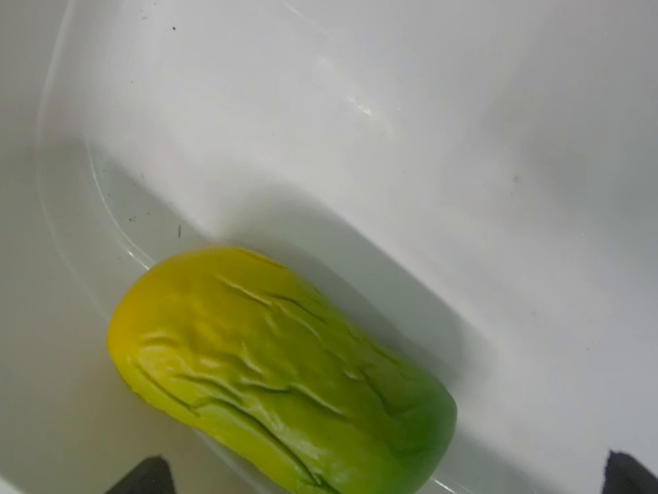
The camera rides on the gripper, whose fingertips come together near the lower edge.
the mango @ (231, 343) side relative to gripper (left/right): Left.
the mango @ (231, 343) observed depth: 13.7 centimeters.
